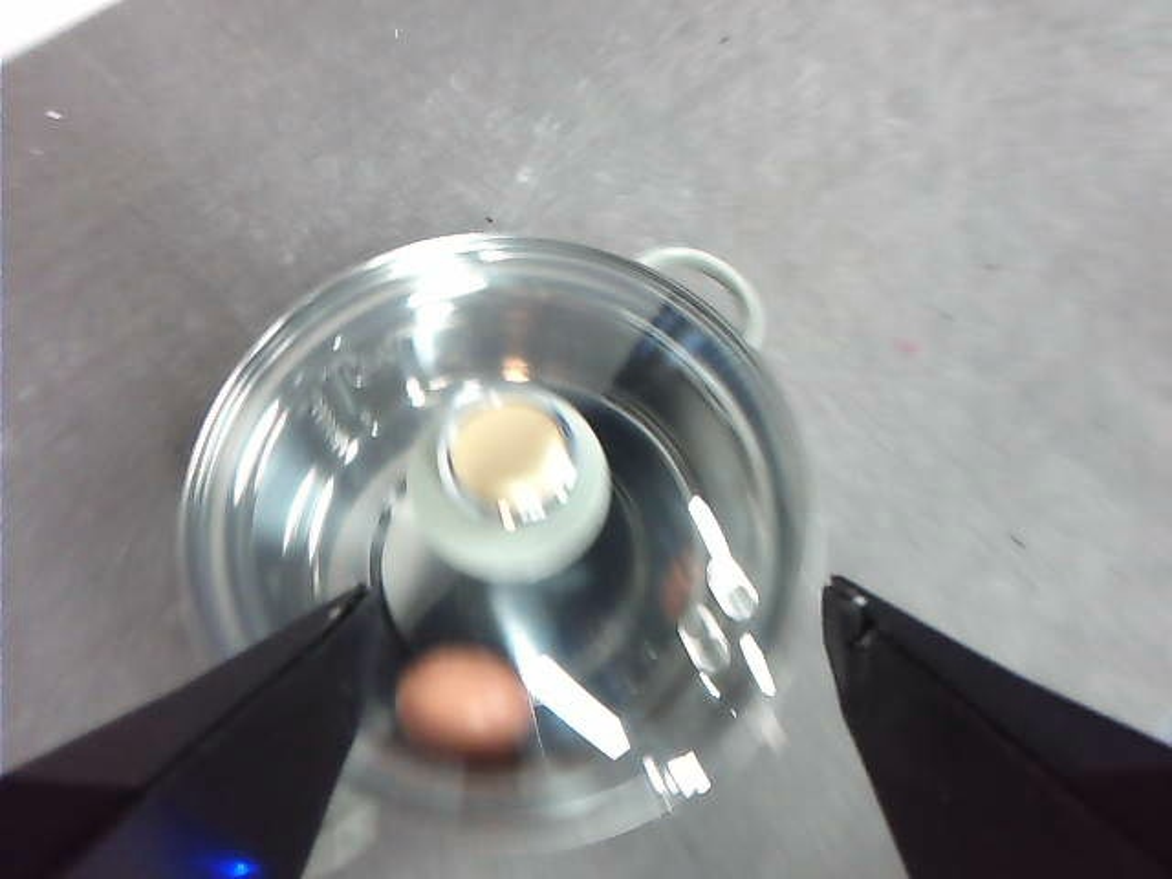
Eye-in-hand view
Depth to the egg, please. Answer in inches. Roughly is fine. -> In this image, the depth of the egg is roughly 13 inches.
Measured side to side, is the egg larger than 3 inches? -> no
